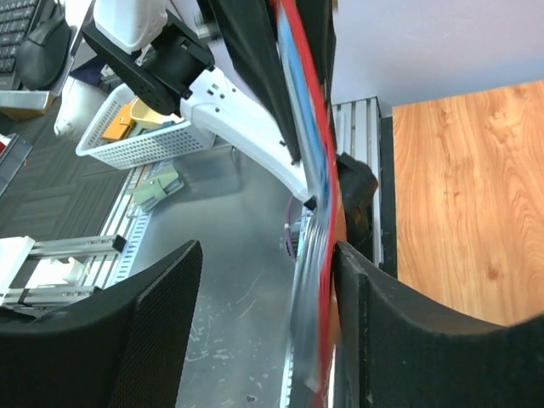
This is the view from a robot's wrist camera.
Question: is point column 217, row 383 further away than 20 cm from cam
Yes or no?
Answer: Yes.

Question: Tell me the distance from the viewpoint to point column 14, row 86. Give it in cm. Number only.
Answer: 48.2

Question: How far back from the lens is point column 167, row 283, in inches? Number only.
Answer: 4.1

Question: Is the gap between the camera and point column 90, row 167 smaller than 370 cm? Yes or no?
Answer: Yes.

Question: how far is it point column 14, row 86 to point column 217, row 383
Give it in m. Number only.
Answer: 0.479

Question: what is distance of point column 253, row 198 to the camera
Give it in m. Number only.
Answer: 0.681

